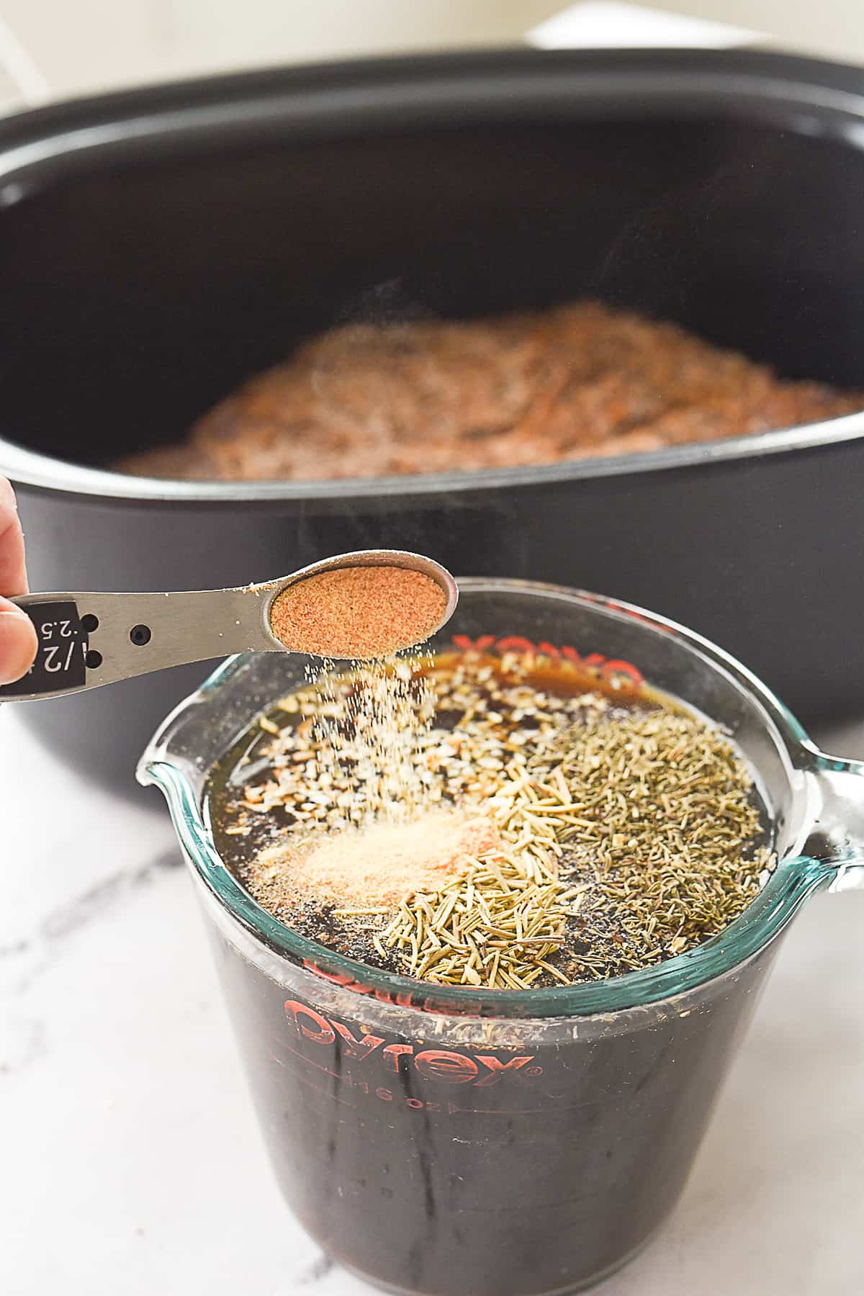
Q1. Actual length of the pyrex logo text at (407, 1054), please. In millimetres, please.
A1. 43

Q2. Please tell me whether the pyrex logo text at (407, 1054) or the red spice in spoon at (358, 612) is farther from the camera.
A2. red spice in spoon

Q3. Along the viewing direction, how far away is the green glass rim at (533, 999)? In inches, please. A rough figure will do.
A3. 13

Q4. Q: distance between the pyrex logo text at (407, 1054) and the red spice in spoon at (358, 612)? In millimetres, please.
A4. 95

